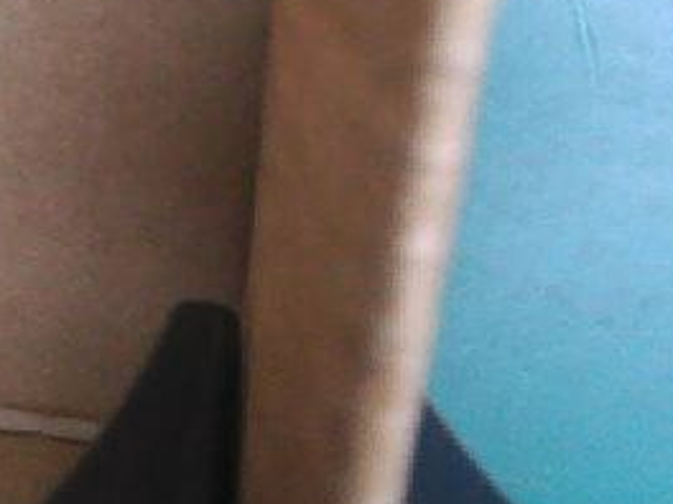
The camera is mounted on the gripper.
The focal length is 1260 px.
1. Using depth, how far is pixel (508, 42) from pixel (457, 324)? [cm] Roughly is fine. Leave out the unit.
4
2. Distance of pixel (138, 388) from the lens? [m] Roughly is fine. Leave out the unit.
0.10
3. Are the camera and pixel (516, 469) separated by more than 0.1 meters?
Yep.
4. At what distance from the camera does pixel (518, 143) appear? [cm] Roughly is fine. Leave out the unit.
16
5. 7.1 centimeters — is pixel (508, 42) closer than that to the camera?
Nope.
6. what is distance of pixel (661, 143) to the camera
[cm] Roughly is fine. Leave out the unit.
17
